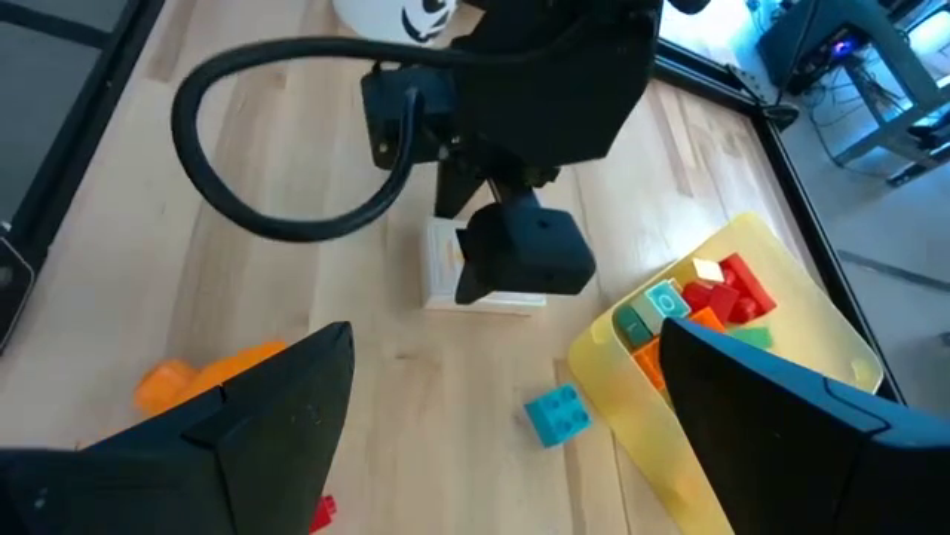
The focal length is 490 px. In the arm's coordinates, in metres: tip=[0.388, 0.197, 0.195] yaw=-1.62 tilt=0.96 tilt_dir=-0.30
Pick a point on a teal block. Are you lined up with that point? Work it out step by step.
Teal block: at (557, 416)
Going straight down, the gripper lands at: (367, 479)
Offset right in the image: about 0.120 m
Offset up in the image: about 0.043 m
Image right, in the arm's axes = (cos(yaw), sin(yaw)) = (cos(-1.62), sin(-1.62)) = (-0.049, -0.999)
Image up, in the arm's axes = (-sin(yaw), cos(yaw)) = (0.999, -0.049)
Move = offset right * image right + offset up * image up = 0.120 * (-0.049, -0.999) + 0.043 * (0.999, -0.049) = (0.037, -0.122) m
New position = tip + move = (0.388, 0.197) + (0.037, -0.122) = (0.425, 0.075) m
Distance to move = sqrt(0.037^2 + (-0.122)^2) = 0.127 m
Lined up (within 0.02 m)? 0.127 >= 0.02, so no
